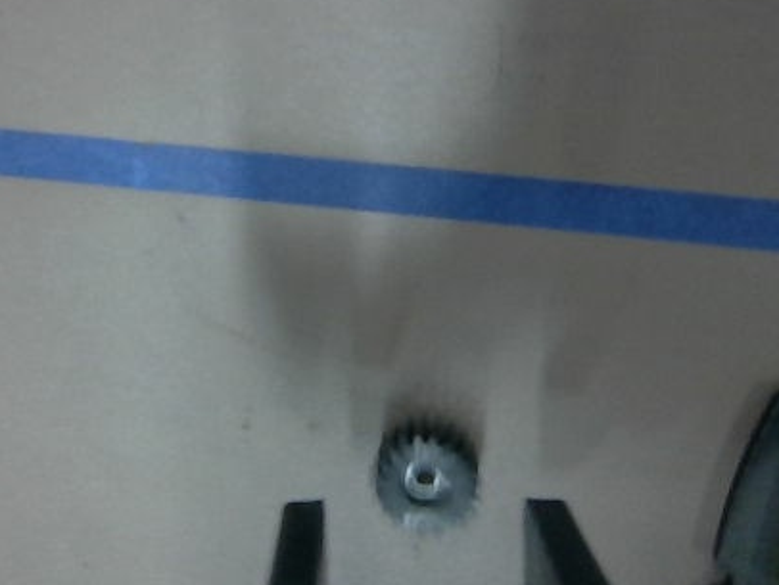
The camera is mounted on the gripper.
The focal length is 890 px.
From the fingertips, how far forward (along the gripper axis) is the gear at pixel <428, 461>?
approximately 3.0 cm

